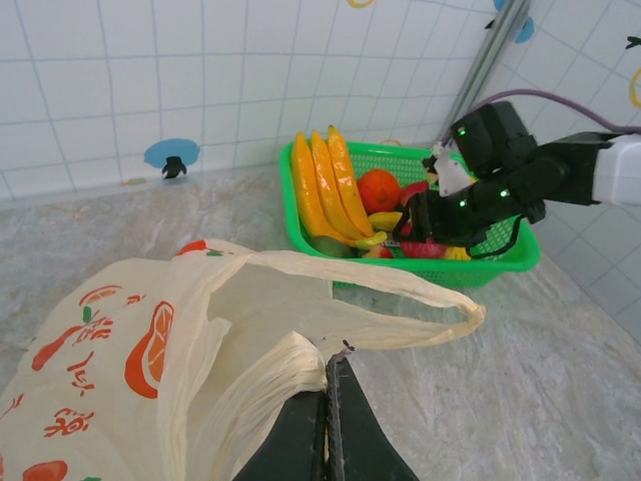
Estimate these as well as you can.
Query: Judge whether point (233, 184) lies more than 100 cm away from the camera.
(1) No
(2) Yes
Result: 1
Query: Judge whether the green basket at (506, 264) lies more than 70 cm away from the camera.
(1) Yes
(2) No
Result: 2
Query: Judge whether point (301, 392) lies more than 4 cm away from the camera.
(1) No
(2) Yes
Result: 2
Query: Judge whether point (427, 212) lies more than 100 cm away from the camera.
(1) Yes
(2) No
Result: 2
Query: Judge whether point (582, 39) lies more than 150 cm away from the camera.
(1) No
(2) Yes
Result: 1
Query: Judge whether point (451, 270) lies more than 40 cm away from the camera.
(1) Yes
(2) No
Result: 1
